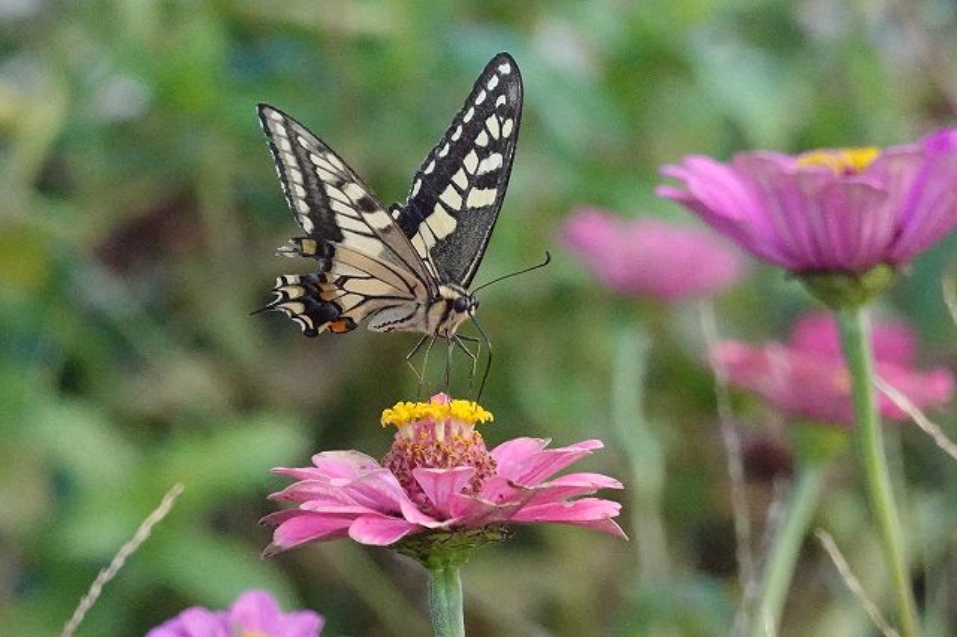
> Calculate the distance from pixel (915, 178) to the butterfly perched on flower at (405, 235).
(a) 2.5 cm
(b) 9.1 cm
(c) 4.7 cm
b
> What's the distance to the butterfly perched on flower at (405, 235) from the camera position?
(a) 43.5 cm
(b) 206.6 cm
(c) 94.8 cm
a
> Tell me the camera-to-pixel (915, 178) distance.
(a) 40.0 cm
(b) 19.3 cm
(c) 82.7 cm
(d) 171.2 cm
a
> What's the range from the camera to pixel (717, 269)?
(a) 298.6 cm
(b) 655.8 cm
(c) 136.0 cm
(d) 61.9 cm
d
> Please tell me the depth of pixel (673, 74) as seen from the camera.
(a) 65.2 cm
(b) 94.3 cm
a
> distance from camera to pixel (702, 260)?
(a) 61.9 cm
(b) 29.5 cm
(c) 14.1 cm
a
